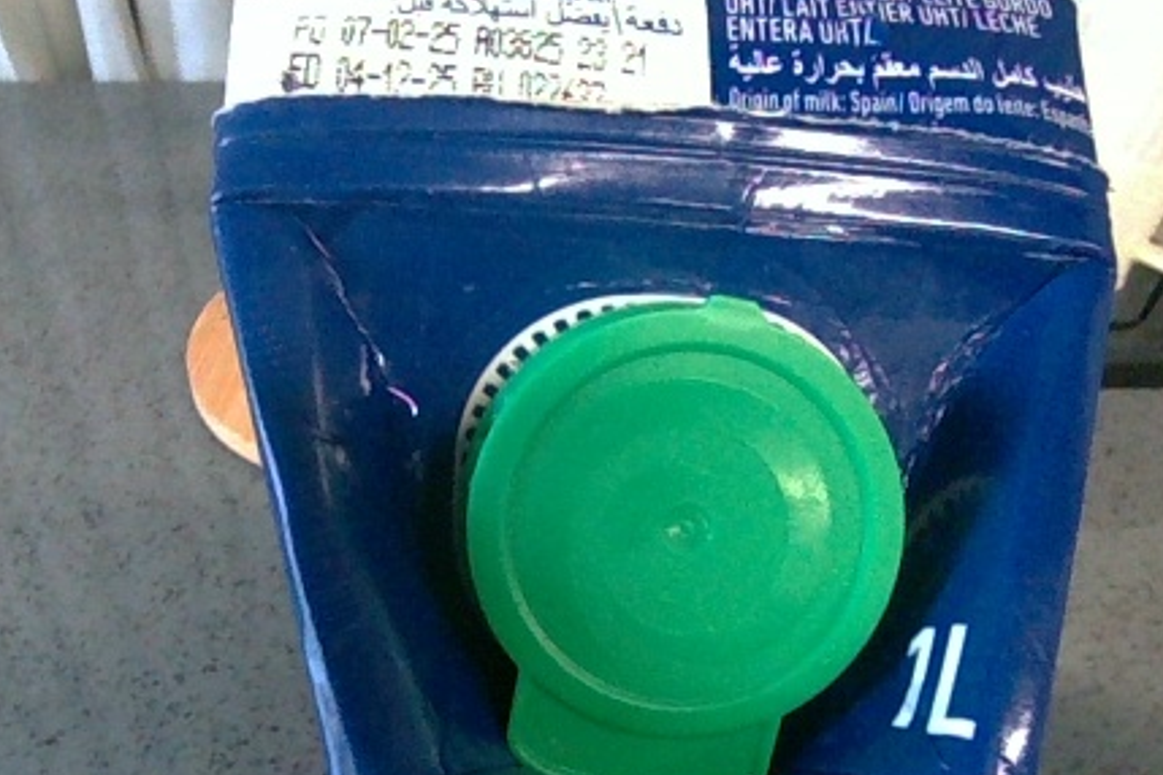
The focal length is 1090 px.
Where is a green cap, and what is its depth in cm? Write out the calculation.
Position in the image: (681, 521)
Endpoints: (467, 551), (898, 551)
Size in the image = 898 - 467 = 431 px
Actual size ~ 2.8 cm
Depth = focal length * actual size / size in the image = 1090 * 2.8 / 431 = 7.1 cm
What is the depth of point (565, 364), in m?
0.070
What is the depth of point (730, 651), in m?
0.071
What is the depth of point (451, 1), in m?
0.080
